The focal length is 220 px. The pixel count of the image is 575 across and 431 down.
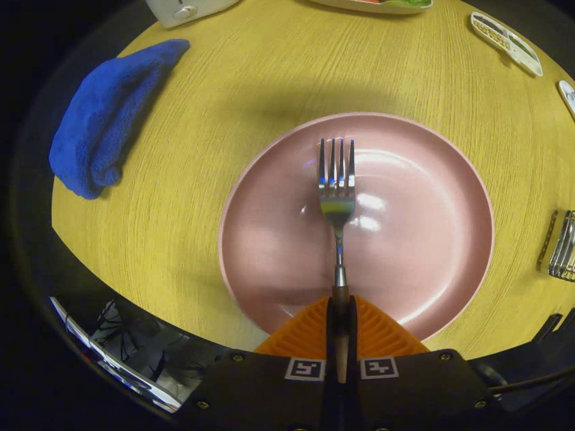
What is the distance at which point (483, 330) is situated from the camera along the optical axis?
0.520 ft

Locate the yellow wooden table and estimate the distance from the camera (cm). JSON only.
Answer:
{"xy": [229, 95], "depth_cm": 17.8}

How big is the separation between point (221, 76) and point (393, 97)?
17.1cm

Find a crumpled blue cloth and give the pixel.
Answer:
(105, 122)

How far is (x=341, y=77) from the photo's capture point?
0.544 feet

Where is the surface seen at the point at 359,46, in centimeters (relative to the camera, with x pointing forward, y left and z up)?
(16.1, -5.8, 20.4)

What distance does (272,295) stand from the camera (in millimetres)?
171

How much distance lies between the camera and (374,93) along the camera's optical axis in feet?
0.533

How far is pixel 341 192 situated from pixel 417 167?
0.069m

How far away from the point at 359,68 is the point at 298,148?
0.120m

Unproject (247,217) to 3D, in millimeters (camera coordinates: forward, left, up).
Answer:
(161, 29, -1)

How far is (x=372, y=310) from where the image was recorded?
0.367 feet

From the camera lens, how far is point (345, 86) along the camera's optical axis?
0.544 feet

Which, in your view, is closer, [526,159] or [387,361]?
[387,361]

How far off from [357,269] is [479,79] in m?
0.289

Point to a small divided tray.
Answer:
[506,43]

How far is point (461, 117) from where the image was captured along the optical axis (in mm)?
151

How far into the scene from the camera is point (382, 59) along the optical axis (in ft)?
0.520

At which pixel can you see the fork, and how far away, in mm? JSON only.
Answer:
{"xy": [337, 193], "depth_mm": 142}

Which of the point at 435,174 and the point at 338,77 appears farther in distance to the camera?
the point at 338,77

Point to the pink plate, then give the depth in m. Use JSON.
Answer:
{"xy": [434, 230], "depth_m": 0.152}
